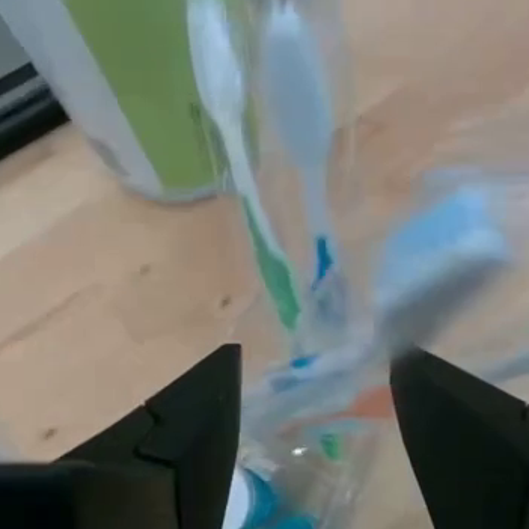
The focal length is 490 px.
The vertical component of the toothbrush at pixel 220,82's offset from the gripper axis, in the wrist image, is fifty-nine millimetres up.
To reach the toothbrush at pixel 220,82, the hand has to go left.
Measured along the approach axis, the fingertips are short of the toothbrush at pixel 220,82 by forty-nine millimetres.
